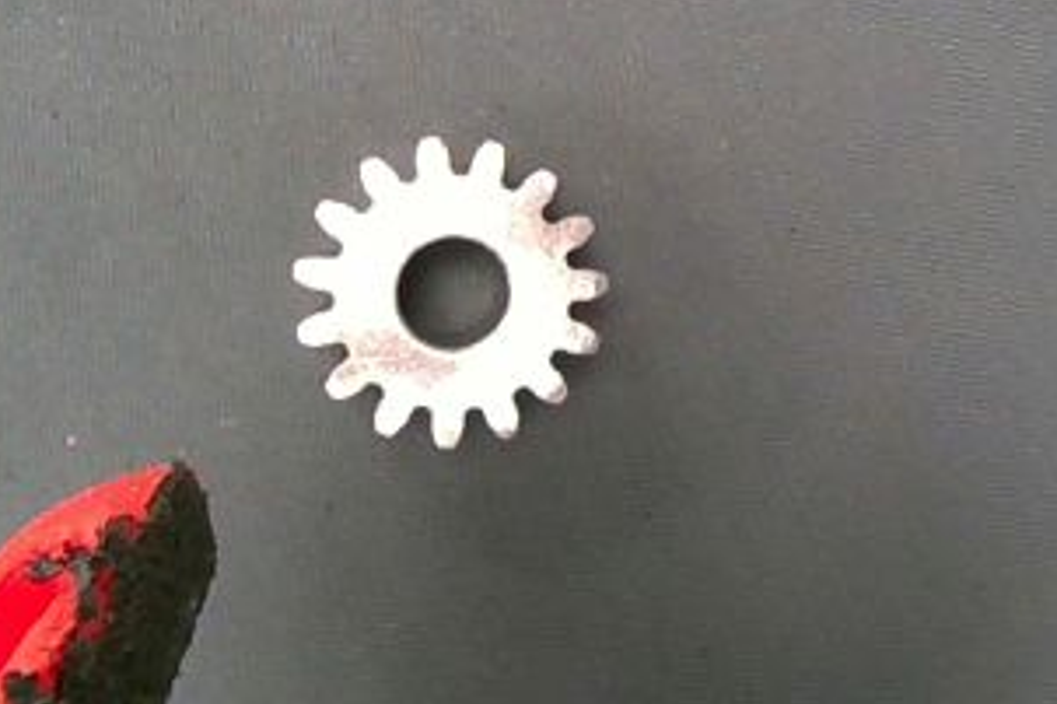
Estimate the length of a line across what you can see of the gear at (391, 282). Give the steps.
Actual span ≈ 3.6 cm
Endpoints: (295, 266), (568, 312)
Apparent span = √((568 − 295)² + (312 − 266)²) = 277 px
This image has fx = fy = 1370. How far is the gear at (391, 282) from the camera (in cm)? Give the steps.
Depth = focal length × actual span / apparent span = 1370 × 3.6 / 277 = 17.8 cm
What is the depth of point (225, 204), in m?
0.20
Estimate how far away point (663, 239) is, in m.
0.21
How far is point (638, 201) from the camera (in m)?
0.21
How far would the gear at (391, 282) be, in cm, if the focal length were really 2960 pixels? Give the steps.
Depth = focal length × actual span / apparent span = 2960 × 3.6 / 277 = 38.5 cm
